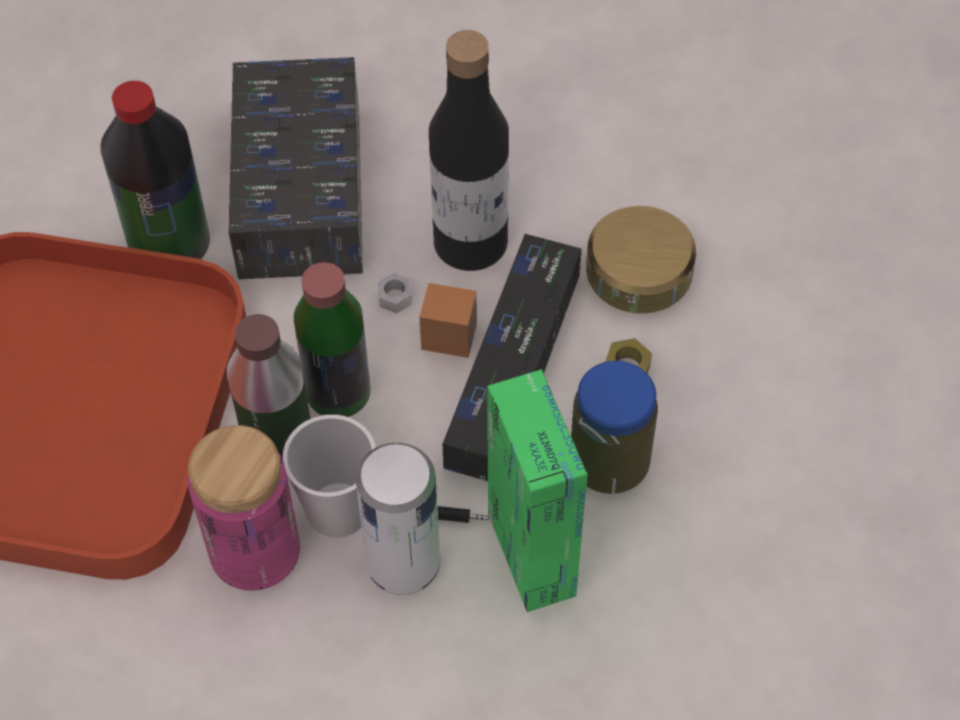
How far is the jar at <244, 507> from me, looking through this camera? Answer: Around 1.21 m.
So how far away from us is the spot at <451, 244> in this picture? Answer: It's 1.44 m away.
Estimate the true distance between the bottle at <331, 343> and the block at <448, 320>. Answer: That's roughly 0.12 m.
